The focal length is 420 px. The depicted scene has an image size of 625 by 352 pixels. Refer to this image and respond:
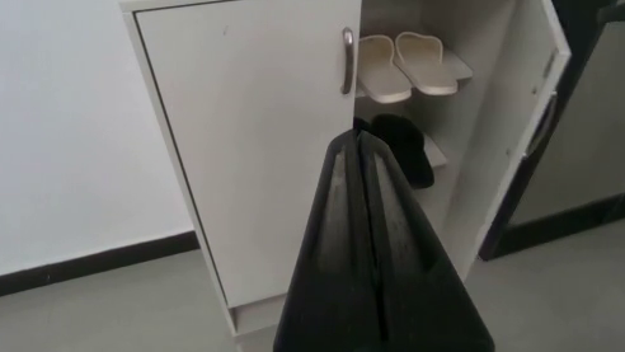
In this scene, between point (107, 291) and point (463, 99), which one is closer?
point (463, 99)

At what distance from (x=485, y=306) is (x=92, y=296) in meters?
0.910

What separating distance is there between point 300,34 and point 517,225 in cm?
72.1

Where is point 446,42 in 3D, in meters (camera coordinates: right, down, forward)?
(0.237, -0.236, 0.721)

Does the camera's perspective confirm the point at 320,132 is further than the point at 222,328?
No

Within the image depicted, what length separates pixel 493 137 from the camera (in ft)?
2.146

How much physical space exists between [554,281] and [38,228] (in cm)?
118.4

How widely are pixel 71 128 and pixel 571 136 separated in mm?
905

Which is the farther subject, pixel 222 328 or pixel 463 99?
pixel 222 328

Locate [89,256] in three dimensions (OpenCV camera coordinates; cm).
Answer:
(-50.8, 18.2, 96.8)

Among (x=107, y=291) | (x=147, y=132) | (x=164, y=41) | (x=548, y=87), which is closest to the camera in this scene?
(x=164, y=41)

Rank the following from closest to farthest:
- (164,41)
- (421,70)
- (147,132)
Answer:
1. (164,41)
2. (421,70)
3. (147,132)

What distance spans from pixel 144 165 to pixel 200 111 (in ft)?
1.418

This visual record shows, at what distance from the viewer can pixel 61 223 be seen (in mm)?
889

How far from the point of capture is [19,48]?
0.635 m

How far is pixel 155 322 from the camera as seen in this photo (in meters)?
0.937

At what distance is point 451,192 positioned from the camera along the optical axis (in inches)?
32.63

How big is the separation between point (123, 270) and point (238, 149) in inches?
25.66

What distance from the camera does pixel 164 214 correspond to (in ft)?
3.141

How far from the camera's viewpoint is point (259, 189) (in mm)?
598

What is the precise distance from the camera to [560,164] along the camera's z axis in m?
0.807

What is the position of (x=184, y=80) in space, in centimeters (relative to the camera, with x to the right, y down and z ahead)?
(-13.5, -10.1, 44.2)

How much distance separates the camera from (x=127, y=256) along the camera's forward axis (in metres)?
0.999
